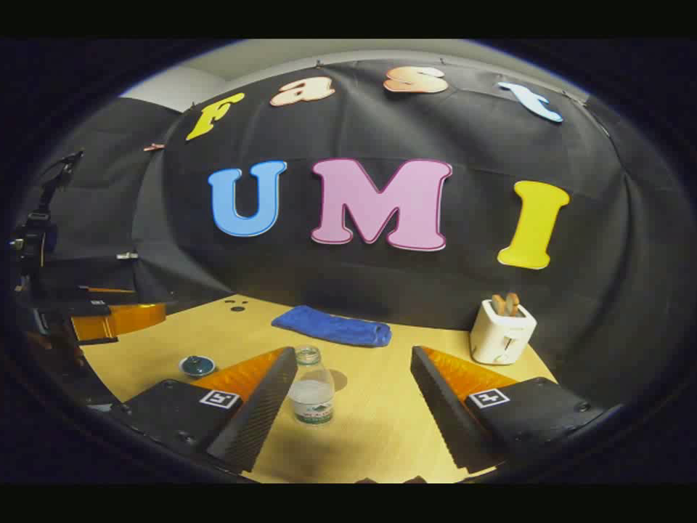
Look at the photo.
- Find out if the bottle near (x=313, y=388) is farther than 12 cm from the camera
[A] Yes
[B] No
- [A]
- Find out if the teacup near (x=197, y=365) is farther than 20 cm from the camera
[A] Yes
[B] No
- [A]
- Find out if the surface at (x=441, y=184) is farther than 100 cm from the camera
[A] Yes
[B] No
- [B]
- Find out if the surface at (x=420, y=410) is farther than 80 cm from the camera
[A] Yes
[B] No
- [B]
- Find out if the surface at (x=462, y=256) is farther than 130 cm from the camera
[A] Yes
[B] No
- [B]
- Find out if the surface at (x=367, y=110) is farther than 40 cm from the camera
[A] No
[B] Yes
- [B]
